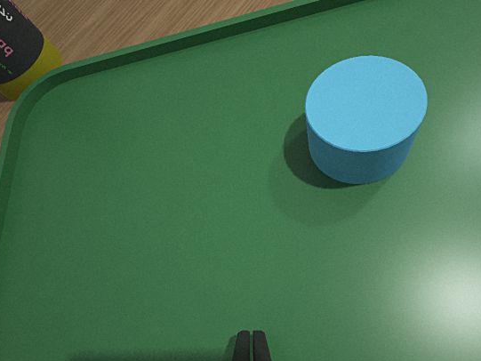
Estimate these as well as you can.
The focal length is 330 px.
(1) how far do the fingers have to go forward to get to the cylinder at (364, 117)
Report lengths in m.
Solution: Projected onto the approach axis, the distance from the fingertips to the cylinder at (364, 117) comes to 0.035 m.
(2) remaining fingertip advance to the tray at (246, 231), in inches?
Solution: The approach depth from the fingertips to the tray at (246, 231) is about 1.5 in.
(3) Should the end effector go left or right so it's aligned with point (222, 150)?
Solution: Aligning the TCP with point (222, 150) requires a shift to the left.
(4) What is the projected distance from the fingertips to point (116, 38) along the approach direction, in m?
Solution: Measured along the approach axis, the fingertips are short of point (116, 38) by 0.154 m.
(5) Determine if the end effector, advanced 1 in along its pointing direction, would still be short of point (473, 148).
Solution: yes
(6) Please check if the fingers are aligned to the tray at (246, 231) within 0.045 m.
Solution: yes
